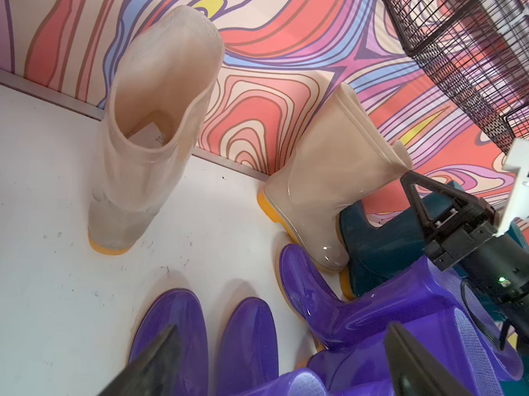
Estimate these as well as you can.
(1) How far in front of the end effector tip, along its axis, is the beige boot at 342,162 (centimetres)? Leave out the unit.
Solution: 31
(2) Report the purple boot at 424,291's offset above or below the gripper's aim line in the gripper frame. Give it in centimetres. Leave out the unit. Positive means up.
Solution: -14
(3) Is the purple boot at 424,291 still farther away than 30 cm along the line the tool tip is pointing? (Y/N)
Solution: N
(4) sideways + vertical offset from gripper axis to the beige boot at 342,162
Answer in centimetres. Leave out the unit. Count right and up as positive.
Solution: [+9, -6]
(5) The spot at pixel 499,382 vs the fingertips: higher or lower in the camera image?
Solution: lower
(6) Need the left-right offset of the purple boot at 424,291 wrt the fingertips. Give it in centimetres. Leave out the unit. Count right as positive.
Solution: +16
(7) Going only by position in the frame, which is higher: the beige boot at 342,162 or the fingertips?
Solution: the beige boot at 342,162
